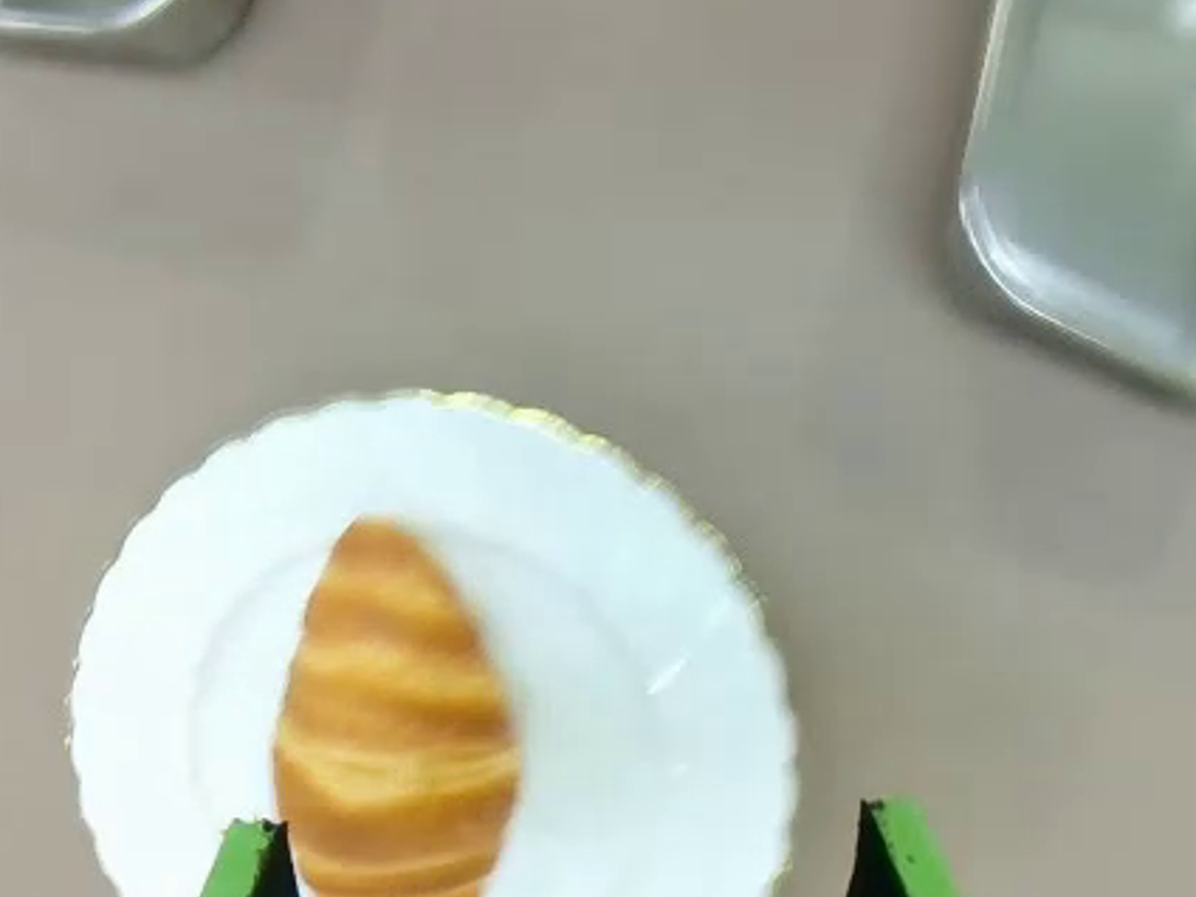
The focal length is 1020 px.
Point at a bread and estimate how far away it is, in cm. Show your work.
Pixel: (387, 751)
Endpoints: (274, 736), (516, 792)
Apparent span = √((516 - 274)² + (792 - 736)²) = 248 px
True span ≈ 6.9 cm
Depth = focal length × true span / apparent span = 1020 × 6.9 / 248 = 28.4 cm
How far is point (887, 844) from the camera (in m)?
0.120
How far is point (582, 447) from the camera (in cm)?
27.9
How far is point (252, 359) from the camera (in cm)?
30.0
